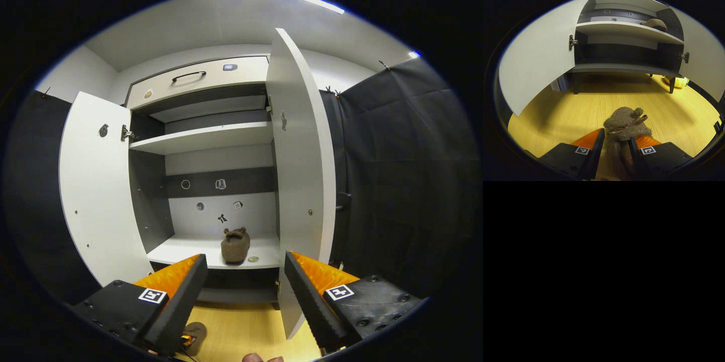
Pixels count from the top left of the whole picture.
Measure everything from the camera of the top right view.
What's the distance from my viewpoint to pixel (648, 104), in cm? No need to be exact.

Maybe 26 cm.

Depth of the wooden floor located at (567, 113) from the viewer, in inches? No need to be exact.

Roughly 10 in.

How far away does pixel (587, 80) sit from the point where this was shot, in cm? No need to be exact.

46 cm, roughly.

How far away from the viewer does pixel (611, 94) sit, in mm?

333 mm.

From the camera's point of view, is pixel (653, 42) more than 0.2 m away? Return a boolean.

true

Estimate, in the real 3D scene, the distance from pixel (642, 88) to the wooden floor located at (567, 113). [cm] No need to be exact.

Around 35 cm, point to point.

